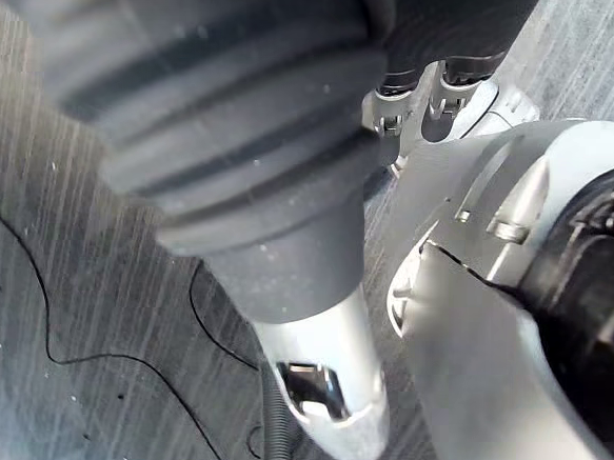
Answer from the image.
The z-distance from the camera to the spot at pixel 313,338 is 66 millimeters.
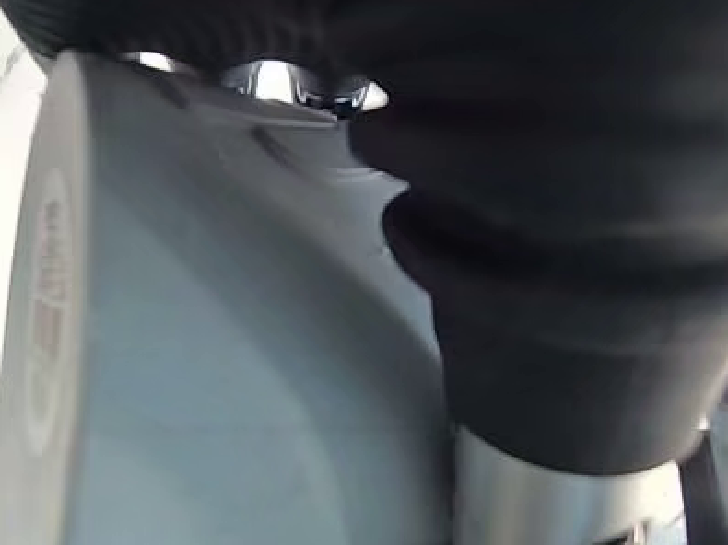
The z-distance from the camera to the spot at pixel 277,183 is 83 millimeters.
